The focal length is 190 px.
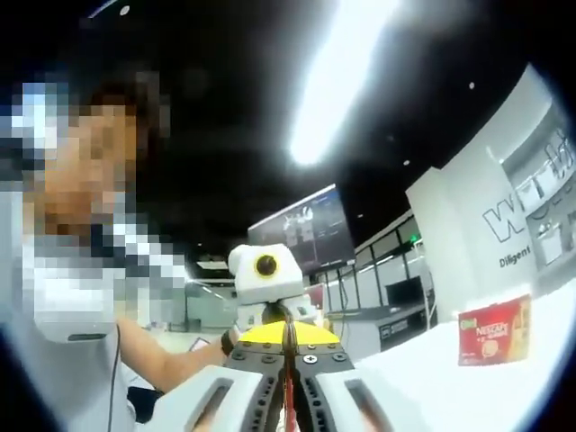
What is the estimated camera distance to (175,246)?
3.576m

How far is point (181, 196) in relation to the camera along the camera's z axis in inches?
95.32

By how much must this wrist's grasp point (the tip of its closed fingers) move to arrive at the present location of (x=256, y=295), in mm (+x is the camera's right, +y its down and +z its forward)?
(-49, 17, 79)

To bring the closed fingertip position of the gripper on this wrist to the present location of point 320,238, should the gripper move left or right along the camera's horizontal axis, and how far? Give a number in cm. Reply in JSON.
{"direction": "right", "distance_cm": 12.2}

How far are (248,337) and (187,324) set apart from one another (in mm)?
4867

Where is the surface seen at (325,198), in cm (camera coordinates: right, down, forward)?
(15.9, -14.8, 81.3)

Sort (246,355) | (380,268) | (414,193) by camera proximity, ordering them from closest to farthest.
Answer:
(246,355) < (414,193) < (380,268)

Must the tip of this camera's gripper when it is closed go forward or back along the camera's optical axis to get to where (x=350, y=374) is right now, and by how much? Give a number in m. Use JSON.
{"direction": "back", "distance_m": 0.072}

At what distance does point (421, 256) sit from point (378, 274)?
2.094 metres

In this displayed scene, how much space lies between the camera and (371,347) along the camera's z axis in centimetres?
185.7

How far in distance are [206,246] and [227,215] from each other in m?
1.236

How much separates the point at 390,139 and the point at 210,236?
334.7cm

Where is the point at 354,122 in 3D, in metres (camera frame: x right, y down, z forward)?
(0.664, -1.118, 1.631)

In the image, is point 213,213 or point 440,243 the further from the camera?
point 213,213

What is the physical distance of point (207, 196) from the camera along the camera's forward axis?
2512 millimetres

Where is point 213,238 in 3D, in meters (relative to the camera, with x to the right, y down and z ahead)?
(-1.468, 0.129, 3.526)

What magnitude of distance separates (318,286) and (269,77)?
5.338ft

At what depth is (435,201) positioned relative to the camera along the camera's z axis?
209.5cm

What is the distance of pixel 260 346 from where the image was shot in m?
0.080

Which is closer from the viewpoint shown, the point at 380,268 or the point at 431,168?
the point at 431,168

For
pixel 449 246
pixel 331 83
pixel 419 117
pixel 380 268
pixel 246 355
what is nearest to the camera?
pixel 246 355

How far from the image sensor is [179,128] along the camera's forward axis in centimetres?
151.1

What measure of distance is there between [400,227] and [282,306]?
13.473 feet

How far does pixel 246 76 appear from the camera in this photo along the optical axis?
118.1cm

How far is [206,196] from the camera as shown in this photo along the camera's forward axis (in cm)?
251.1

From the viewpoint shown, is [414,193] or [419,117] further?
[414,193]

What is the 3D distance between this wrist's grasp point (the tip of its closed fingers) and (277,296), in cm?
8.9
